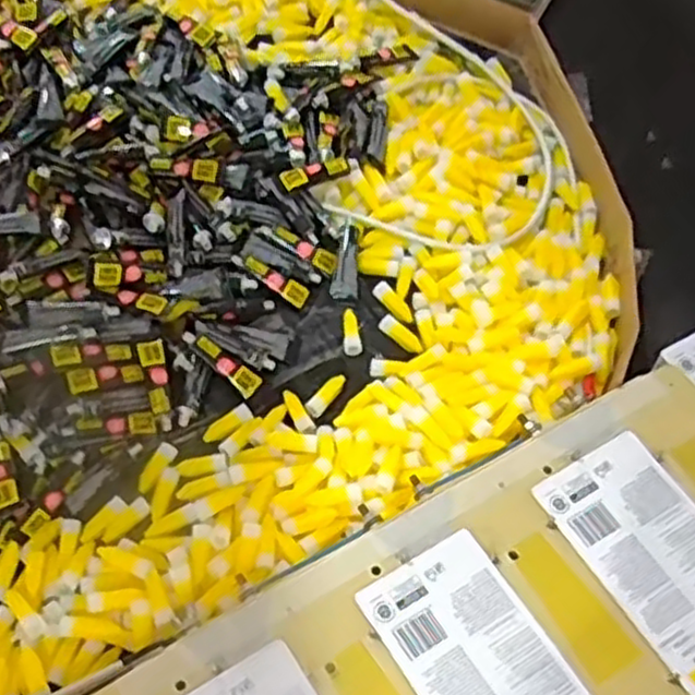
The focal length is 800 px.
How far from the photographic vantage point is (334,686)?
357 mm

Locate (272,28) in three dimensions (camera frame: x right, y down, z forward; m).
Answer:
(-0.058, -0.237, 0.656)

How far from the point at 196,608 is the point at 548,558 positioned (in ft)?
0.592

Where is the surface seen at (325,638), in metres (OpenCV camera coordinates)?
(-0.010, 0.141, 0.370)

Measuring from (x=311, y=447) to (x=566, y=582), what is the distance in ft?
0.513

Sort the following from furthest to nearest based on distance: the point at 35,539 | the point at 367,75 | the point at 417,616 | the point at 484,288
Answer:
1. the point at 367,75
2. the point at 484,288
3. the point at 35,539
4. the point at 417,616

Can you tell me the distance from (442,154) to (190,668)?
1.239 feet

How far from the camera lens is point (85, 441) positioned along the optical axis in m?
0.452

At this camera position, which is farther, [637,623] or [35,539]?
[35,539]

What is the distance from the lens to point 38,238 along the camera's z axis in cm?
51.3

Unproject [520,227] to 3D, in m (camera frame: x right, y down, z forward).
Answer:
(0.114, -0.075, 0.548)

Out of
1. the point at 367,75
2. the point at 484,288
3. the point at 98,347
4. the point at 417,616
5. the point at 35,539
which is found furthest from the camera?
the point at 367,75

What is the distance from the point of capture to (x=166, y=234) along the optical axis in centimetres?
51.4

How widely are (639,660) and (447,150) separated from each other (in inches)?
14.07

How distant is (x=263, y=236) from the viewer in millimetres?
530

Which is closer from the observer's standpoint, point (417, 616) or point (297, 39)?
point (417, 616)

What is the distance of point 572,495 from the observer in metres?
0.415

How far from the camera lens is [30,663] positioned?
383 mm

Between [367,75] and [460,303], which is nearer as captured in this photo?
[460,303]

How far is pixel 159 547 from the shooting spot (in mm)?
418

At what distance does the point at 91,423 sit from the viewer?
0.457 meters

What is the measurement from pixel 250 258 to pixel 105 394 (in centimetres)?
12.6

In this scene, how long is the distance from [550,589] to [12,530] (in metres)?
0.283
